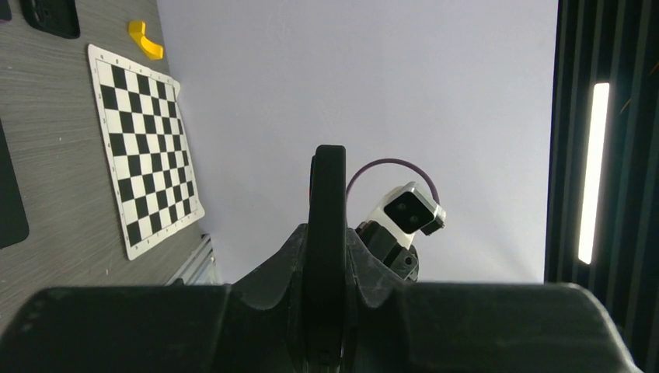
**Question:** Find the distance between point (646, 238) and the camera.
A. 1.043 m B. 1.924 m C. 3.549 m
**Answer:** B

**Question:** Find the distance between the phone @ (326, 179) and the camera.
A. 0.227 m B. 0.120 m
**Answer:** B

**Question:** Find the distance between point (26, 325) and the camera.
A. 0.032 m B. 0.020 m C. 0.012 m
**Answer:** A

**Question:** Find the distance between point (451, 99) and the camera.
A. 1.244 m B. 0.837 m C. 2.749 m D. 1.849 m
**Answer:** B

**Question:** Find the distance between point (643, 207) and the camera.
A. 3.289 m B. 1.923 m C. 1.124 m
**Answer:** B

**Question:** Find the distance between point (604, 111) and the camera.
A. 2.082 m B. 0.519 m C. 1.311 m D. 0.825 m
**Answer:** A

